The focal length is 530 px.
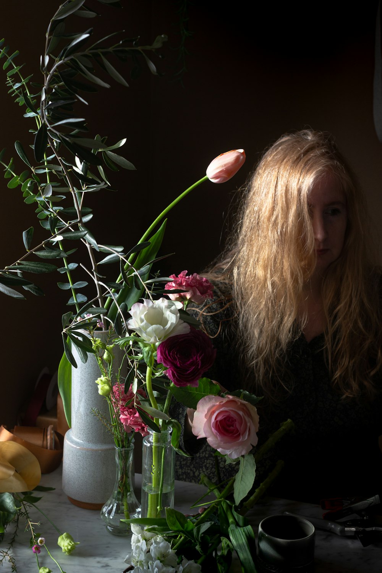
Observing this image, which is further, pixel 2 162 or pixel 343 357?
pixel 343 357

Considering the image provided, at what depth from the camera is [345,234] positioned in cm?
125

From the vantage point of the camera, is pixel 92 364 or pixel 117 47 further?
pixel 92 364

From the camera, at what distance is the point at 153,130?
8.80 ft

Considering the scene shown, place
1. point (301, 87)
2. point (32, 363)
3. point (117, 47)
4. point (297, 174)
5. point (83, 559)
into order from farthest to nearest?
point (301, 87) > point (32, 363) > point (297, 174) > point (83, 559) > point (117, 47)

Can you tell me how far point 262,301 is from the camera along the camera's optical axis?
1229 millimetres

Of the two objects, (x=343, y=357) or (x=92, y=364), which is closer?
(x=92, y=364)

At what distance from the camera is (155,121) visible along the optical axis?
2.67 meters

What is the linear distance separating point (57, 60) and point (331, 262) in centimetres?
85

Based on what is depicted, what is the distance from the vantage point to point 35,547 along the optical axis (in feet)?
2.34

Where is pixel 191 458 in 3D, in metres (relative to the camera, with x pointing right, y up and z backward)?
(0.00, -0.38, -1.17)

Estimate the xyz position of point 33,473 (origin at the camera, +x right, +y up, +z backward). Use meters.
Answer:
(-0.24, -0.28, -0.80)

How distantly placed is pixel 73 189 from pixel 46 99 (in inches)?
5.0

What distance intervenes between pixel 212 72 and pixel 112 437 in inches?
86.7

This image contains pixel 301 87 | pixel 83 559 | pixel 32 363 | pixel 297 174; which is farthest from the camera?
pixel 301 87

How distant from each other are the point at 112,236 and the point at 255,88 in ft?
3.60

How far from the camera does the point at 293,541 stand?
0.61 m

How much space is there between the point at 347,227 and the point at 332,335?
10.2 inches

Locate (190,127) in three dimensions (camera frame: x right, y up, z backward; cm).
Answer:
(0, 80, -268)

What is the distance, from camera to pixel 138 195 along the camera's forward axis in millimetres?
2492

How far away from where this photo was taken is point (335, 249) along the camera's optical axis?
4.03ft

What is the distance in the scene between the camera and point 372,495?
0.94 metres

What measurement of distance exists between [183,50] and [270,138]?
22.5 inches
